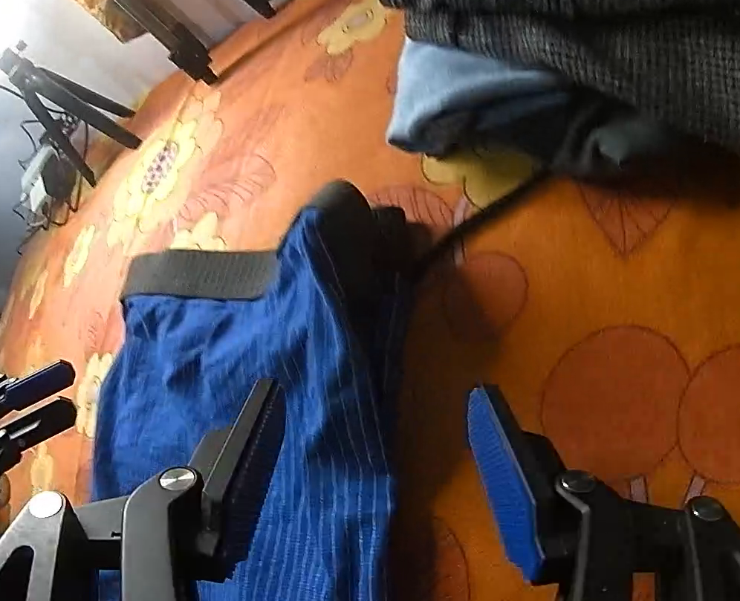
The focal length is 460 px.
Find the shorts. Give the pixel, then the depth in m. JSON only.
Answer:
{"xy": [189, 396], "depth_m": 0.201}

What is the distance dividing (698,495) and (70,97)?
0.569m

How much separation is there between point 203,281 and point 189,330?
0.090 feet

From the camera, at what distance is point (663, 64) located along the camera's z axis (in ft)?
0.332

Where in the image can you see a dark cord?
[481, 217]

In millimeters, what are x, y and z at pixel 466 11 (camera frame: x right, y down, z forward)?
(35, -103, 138)

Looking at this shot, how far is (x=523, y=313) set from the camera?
0.150 meters

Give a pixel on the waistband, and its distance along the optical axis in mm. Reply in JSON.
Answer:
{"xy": [201, 275], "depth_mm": 225}

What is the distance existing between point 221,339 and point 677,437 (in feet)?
0.594

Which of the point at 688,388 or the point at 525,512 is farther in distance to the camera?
the point at 688,388

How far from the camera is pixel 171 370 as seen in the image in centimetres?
20.9

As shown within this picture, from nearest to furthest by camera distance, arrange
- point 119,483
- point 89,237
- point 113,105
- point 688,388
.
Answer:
point 688,388 → point 119,483 → point 89,237 → point 113,105

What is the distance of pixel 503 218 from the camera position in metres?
0.167

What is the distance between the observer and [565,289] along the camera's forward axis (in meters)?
0.145

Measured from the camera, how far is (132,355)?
234 millimetres

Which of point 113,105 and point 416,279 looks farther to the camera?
point 113,105

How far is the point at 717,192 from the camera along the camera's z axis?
0.123 meters

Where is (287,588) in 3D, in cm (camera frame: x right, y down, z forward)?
(-3.0, 10.4, 13.9)

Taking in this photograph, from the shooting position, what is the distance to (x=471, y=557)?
128 mm

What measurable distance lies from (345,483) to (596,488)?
0.295 ft
